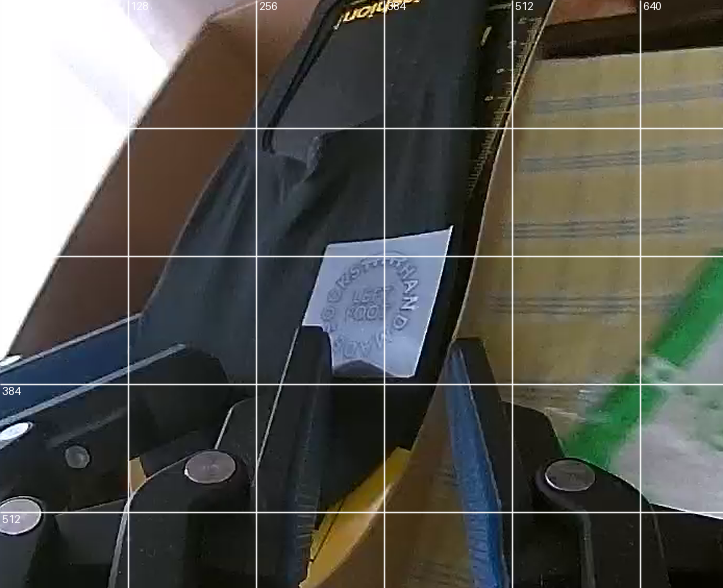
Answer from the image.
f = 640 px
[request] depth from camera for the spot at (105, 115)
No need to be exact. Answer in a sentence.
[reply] From the viewpoint of this photo, the spot at (105, 115) is 51 cm away.
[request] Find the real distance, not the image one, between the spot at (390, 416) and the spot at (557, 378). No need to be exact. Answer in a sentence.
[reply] The 3D distance between the spot at (390, 416) and the spot at (557, 378) comes to 19 cm.
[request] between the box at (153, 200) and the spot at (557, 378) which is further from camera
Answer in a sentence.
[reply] Between the box at (153, 200) and the spot at (557, 378), the more distant from the lens is the box at (153, 200).
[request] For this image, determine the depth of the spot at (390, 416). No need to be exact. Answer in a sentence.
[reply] Seen from the camera, the spot at (390, 416) lies at a depth of 12 cm.
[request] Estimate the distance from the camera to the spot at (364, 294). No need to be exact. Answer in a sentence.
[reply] From the viewpoint of this photo, the spot at (364, 294) is 14 cm away.
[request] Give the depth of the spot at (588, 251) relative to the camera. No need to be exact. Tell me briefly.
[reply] The scene depth at the spot at (588, 251) is 32 cm.
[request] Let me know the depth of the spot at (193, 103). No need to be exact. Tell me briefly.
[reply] The spot at (193, 103) sits 45 cm from the camera.
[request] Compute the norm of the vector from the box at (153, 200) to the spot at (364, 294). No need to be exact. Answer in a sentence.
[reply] Measured point to point, the box at (153, 200) and the spot at (364, 294) are 33 cm apart.
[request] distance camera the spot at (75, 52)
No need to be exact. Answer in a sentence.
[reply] The spot at (75, 52) has a depth from the camera of 46 cm.
